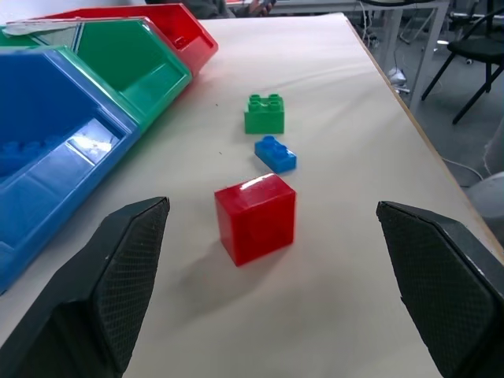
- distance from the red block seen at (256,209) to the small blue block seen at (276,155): 0.085 m
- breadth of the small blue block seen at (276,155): 0.018 m
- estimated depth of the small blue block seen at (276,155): 0.213 m
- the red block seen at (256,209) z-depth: 0.136 m
